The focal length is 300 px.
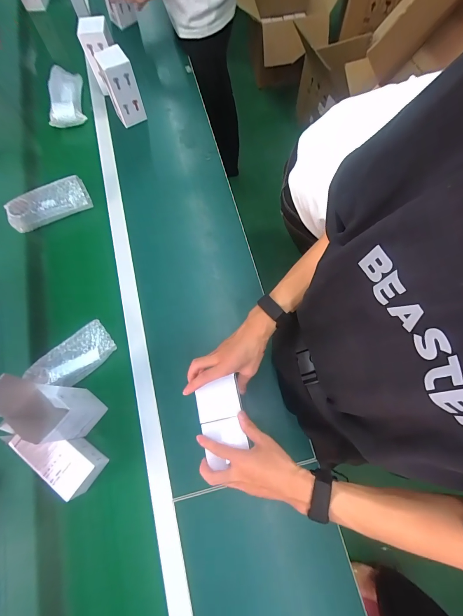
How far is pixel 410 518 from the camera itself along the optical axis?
1.096 ft

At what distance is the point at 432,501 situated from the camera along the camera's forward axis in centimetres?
34.0

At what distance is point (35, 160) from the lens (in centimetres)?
107.2

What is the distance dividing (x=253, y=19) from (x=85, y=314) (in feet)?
6.118

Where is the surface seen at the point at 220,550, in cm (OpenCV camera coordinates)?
(-2.5, 52.8, 65.1)

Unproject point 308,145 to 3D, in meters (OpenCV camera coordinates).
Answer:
(0.176, -0.374, 0.685)

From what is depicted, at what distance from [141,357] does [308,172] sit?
0.588 m

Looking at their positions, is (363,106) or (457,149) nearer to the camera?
(457,149)

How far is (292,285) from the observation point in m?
0.464

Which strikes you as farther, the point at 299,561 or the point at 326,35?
the point at 326,35

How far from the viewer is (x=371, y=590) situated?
3.528 ft

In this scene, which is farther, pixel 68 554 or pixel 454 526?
pixel 68 554

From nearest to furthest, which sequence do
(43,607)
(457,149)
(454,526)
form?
1. (457,149)
2. (454,526)
3. (43,607)

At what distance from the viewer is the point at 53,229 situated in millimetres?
843

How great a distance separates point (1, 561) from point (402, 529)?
747mm

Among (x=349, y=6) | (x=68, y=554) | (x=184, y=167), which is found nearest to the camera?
(x=68, y=554)

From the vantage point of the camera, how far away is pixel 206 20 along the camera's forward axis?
922 millimetres

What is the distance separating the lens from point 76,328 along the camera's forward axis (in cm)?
105.3

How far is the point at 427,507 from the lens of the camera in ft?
1.105

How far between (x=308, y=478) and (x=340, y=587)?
1.408ft

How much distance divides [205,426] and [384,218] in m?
0.387

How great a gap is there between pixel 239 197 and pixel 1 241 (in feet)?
4.222

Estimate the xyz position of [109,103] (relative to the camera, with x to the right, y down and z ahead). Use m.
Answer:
(-0.358, -0.603, 0.873)
